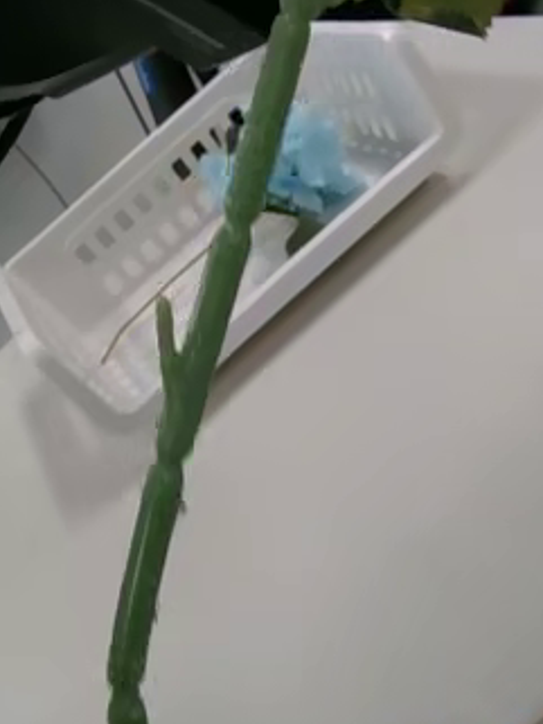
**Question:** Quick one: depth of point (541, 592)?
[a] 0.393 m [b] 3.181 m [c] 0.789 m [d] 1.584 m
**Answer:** a

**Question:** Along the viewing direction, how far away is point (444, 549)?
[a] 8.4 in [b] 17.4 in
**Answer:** b

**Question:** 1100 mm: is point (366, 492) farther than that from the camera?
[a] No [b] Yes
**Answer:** a

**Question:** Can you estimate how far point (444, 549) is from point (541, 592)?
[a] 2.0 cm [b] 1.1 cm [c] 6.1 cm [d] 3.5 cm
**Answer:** c

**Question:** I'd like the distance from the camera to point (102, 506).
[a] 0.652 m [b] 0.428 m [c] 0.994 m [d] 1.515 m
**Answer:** a

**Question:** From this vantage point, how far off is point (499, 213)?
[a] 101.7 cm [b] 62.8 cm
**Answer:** b

